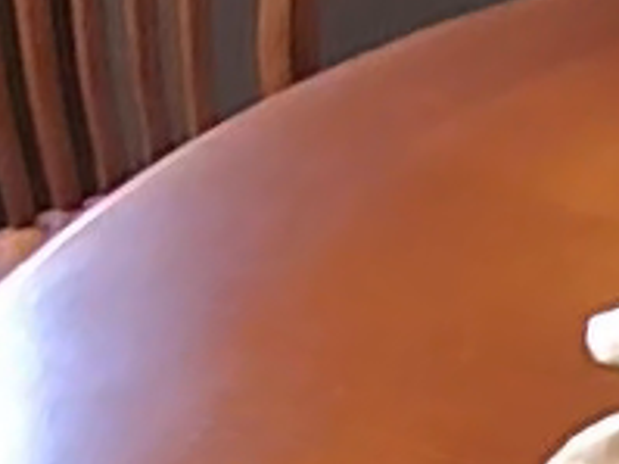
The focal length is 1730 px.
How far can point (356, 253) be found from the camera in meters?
0.664

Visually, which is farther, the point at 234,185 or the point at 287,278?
the point at 234,185

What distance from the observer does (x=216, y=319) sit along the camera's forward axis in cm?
62.6

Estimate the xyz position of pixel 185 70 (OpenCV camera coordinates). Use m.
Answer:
(-0.101, -0.131, 1.408)

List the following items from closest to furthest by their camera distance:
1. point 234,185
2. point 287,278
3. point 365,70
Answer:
point 287,278 → point 234,185 → point 365,70

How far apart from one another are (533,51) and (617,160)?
0.388 feet

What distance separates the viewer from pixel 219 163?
0.736 meters

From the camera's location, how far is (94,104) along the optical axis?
139.7 cm

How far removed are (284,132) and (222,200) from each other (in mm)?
64

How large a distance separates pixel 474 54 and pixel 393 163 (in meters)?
0.110

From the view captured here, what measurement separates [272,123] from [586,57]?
149mm

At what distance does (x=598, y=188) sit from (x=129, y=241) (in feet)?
0.611

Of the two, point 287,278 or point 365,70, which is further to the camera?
point 365,70

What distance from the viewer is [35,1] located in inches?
53.17

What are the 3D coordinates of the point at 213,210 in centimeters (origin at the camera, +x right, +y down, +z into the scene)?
(-3.9, -0.9, 69.8)

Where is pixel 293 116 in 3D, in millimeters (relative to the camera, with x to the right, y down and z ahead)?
(-7, -51, 768)

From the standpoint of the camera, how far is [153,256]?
664mm

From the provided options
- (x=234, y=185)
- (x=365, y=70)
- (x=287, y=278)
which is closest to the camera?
(x=287, y=278)

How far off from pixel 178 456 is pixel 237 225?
0.489ft

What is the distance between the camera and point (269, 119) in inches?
30.21

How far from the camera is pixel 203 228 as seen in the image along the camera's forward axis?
685 mm

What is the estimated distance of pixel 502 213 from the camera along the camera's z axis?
681mm
